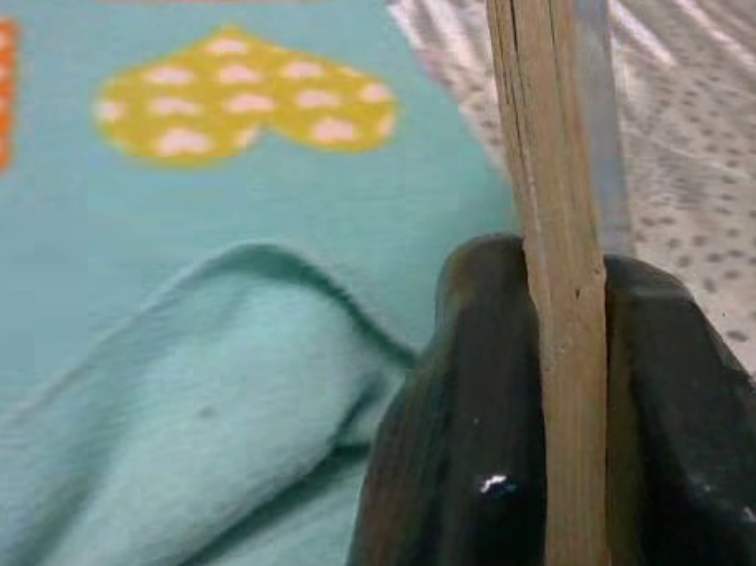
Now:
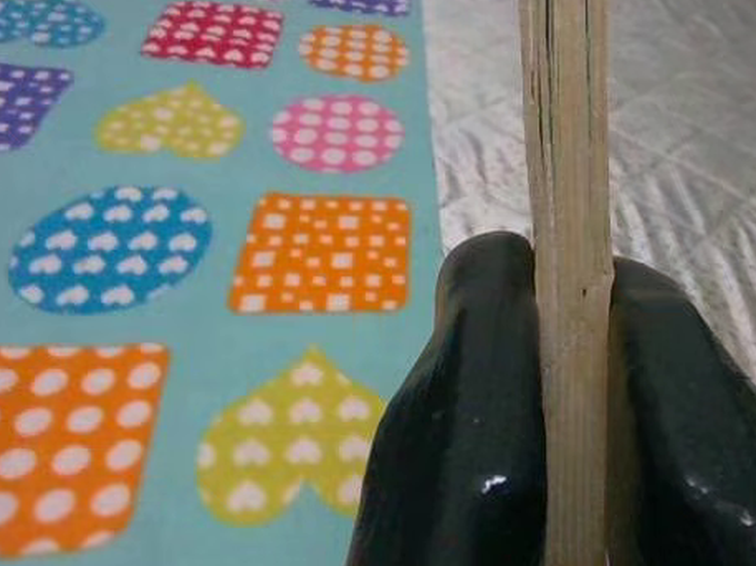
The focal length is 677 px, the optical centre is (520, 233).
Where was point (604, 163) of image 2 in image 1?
moved
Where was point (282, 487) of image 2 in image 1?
[230, 132]
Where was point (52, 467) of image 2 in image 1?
out of view
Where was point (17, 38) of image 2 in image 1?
out of view
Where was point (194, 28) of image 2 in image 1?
out of view
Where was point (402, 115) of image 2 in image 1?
out of view
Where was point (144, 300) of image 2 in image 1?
out of view
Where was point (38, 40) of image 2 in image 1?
out of view
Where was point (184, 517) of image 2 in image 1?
[95, 161]
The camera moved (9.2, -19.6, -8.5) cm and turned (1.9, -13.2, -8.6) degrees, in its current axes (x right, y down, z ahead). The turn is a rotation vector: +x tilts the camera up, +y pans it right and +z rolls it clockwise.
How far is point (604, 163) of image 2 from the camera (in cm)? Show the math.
In image 1: it moved, so can't triangulate
Depth ~ 7.4 cm
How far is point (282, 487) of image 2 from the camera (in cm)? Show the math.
In image 1: (230, 132)
Lens distortion: small
Corrected for the turn = (230, 132) rotated by (-1.9, 13.2, 8.6) degrees = (416, 133)
Disparity in y = 133 - 487 = -354 px
Pixels from centre = 133 - 233 = -100 px
Depth = (focal length * move down - pixels from centre * move ahead) / disparity = (677 * (-19.6) - (-100) * (-8.5)) / (-354) = (-13269.2 - 850) / (-354) = -14119.2 / (-354) = 39.9 cm
